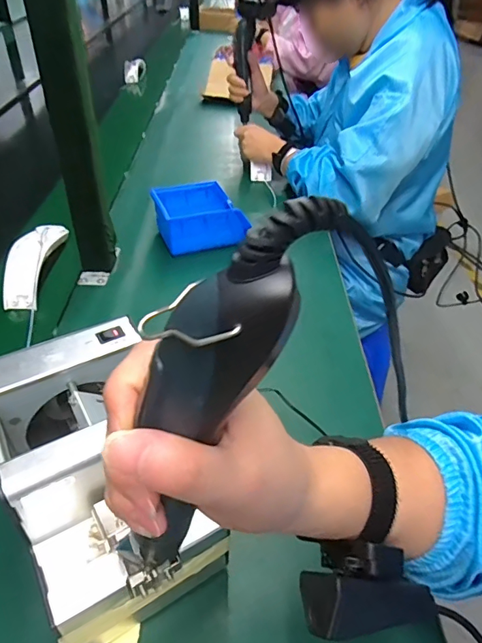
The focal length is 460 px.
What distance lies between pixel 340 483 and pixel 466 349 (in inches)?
62.75

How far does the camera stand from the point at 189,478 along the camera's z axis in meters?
0.169

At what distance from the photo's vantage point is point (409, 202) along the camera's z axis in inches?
35.15

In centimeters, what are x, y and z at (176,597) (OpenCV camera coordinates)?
(-5.1, 21.7, 36.2)

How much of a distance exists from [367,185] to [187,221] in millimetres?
317

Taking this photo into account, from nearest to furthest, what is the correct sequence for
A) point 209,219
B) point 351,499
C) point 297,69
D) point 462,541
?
point 351,499 < point 462,541 < point 209,219 < point 297,69

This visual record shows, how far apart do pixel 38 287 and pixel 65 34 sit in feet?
1.017

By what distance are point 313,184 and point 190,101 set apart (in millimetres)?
692

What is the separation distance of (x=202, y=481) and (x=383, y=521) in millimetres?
146

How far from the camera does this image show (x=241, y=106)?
3.324 ft

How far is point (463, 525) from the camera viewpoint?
0.281 metres

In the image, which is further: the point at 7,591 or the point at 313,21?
the point at 313,21

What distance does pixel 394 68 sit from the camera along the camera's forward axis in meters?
0.733

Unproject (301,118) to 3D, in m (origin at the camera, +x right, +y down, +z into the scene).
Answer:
(0.144, -0.483, 1.100)

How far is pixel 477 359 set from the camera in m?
1.642

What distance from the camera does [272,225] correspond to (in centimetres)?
14.4

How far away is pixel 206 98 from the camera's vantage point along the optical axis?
1.357m

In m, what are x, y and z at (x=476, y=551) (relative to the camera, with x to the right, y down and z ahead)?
(0.144, 0.141, 0.282)

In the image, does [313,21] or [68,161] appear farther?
[313,21]

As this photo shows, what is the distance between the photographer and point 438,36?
74.2cm

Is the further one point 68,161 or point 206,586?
point 68,161

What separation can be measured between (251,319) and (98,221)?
0.529 metres

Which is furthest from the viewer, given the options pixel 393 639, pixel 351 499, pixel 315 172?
pixel 315 172
